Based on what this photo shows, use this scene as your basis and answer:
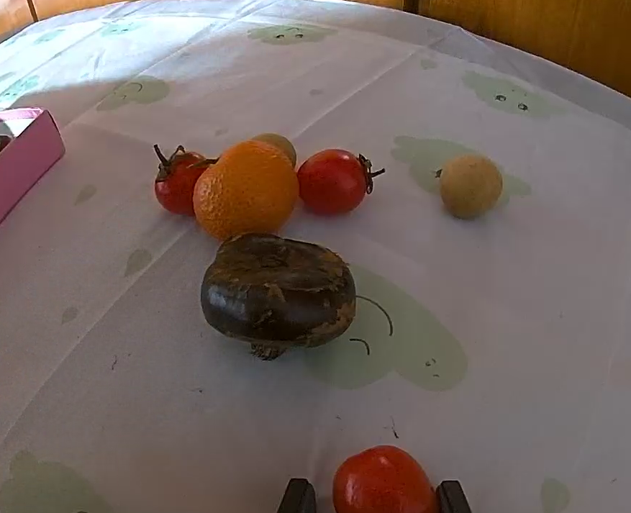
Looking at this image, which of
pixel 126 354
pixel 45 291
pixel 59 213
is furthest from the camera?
pixel 59 213

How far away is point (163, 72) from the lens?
0.935 feet

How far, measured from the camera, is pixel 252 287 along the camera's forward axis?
121mm

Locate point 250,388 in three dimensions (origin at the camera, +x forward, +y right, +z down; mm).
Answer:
(132, -21, 40)

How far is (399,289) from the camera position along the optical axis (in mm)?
155

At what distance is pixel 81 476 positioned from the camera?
11.5 centimetres

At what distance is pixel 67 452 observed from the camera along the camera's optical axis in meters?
0.120

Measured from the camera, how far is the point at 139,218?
0.607 feet

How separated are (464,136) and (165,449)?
0.644 ft

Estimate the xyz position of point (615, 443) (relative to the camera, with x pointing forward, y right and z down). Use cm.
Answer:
(11.2, 10.0, 5.7)

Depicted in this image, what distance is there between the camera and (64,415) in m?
0.128

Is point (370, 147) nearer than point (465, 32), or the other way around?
point (370, 147)

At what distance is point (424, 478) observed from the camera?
0.321 feet

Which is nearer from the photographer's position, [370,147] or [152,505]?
[152,505]

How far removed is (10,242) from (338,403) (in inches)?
7.14

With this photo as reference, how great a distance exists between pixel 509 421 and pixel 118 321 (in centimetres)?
14.0

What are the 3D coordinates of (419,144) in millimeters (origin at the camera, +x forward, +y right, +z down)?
(211, 49, -57)

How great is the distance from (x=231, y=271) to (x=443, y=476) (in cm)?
8.6

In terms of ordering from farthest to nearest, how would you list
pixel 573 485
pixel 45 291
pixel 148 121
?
pixel 148 121 → pixel 45 291 → pixel 573 485

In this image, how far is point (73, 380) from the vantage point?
13.6 cm

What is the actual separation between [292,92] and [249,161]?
113mm

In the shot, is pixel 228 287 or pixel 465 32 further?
pixel 465 32
